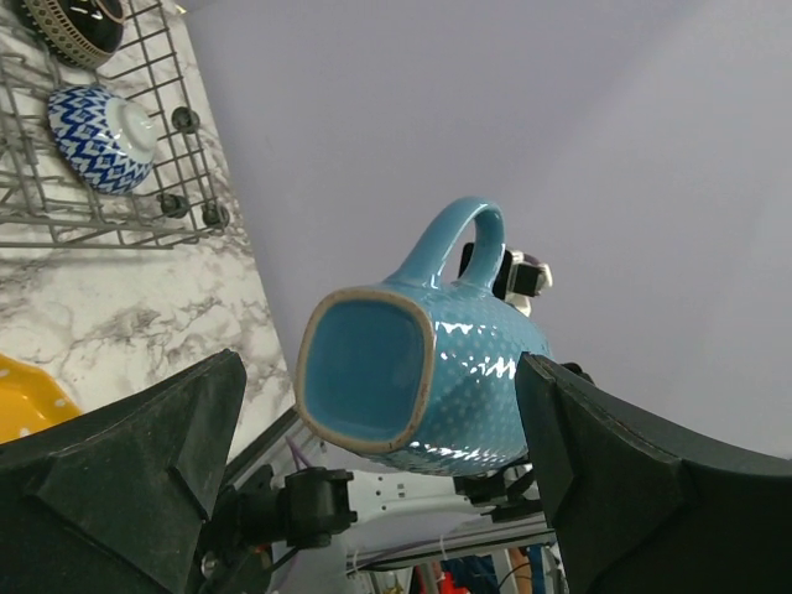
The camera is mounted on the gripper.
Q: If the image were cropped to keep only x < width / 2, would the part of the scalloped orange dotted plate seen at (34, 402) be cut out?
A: No.
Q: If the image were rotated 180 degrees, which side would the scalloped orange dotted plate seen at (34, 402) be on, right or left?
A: Right.
